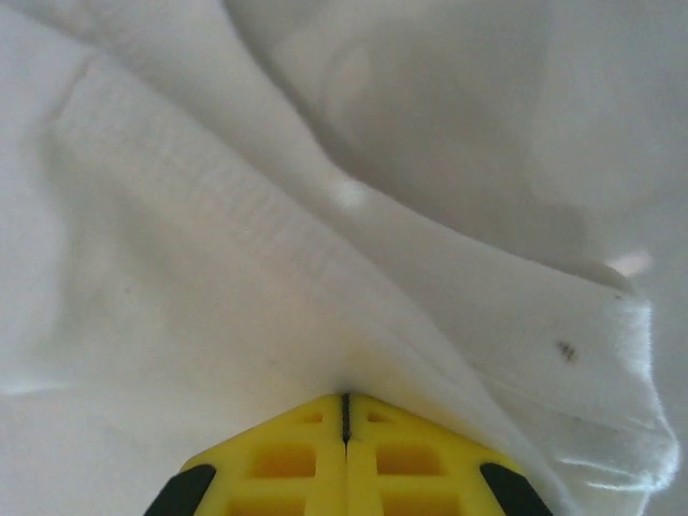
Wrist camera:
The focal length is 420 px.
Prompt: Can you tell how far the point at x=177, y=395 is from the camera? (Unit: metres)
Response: Roughly 0.102 metres.

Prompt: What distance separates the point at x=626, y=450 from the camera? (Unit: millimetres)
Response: Depth: 83 millimetres.

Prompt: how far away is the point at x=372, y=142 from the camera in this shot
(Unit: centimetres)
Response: Looks like 7.5 centimetres.

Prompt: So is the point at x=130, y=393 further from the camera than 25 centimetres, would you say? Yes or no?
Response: No.

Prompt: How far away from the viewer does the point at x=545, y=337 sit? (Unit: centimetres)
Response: Roughly 8.4 centimetres from the viewpoint.

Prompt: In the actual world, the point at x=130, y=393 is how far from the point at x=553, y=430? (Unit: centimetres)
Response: Straight line: 9.7 centimetres.

